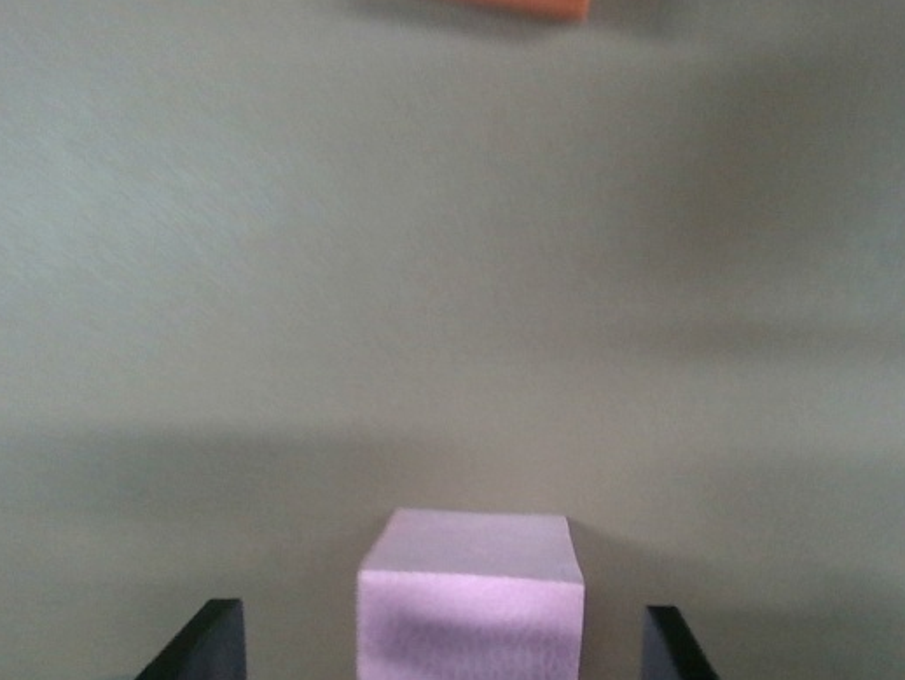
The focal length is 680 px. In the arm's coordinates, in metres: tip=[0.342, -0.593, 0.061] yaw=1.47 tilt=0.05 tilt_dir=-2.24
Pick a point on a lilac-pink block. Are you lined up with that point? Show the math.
Lilac-pink block: at (469, 595)
Where the gripper would land: (451, 615)
Gap right in the image ≈ 0.004 m
Gap up in the image ≈ 0.005 m
Image right, in the arm's axes = (cos(yaw), sin(yaw)) = (cos(1.47), sin(1.47)) = (0.101, 0.995)
Image up, in the arm's axes = (-sin(yaw), cos(yaw)) = (-0.995, 0.101)
Move = gap right × image right + gap up × image up = 0.004 × (0.101, 0.995) + 0.005 × (-0.995, 0.101) = (-0.005, 0.004) m
Target = tip + move = (0.342, -0.593) + (-0.005, 0.004) = (0.337, -0.589) m
Length of the move = √((-0.005)² + 0.004²) = 0.006 m
Lined up (within 0.02 m)? 0.006 < 0.02, so yes
